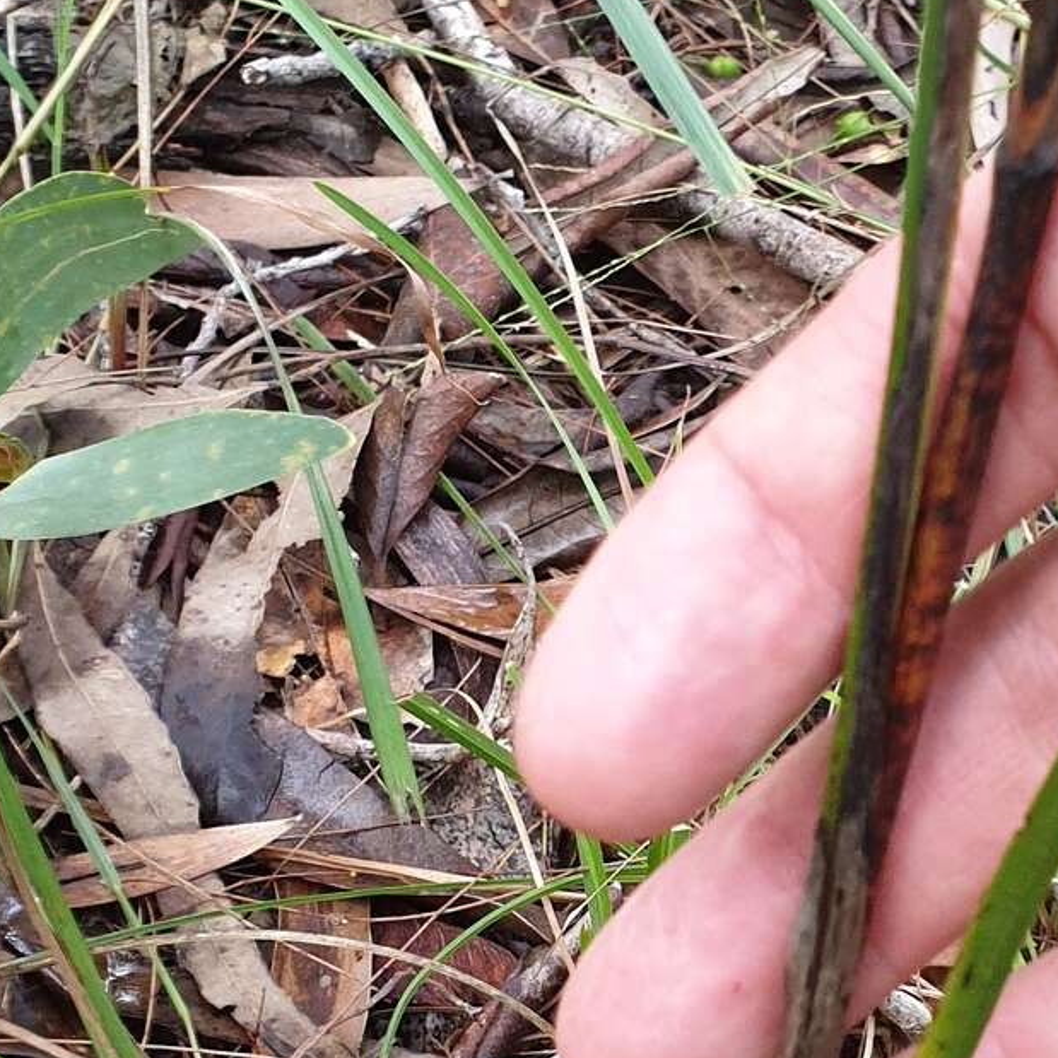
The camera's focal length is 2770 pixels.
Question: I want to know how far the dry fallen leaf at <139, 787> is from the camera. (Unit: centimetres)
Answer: The camera is separated from the dry fallen leaf at <139, 787> by 31.1 centimeters.

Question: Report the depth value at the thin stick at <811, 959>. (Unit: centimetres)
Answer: The thin stick at <811, 959> is at a depth of 23.0 centimeters.

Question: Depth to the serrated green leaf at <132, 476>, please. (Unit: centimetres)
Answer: The picture puts the serrated green leaf at <132, 476> at a depth of 26.7 centimeters.

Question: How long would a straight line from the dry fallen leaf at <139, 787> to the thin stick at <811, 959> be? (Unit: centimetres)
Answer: Straight-line distance, the dry fallen leaf at <139, 787> to the thin stick at <811, 959>: 11.2 centimeters.

